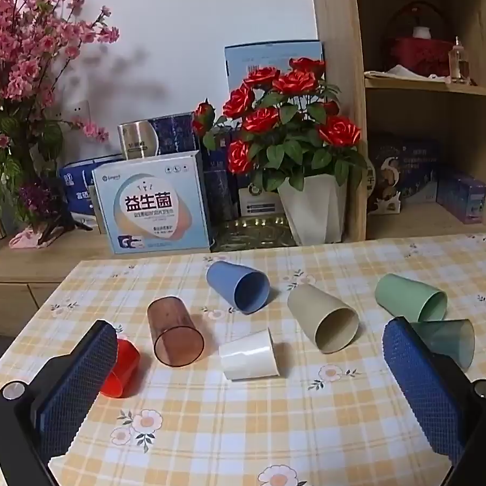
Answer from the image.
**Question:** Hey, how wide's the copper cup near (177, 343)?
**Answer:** approx. 59 mm

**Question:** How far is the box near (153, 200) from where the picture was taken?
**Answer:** approx. 772 mm

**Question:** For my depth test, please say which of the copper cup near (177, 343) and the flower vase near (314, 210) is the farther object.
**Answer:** the flower vase

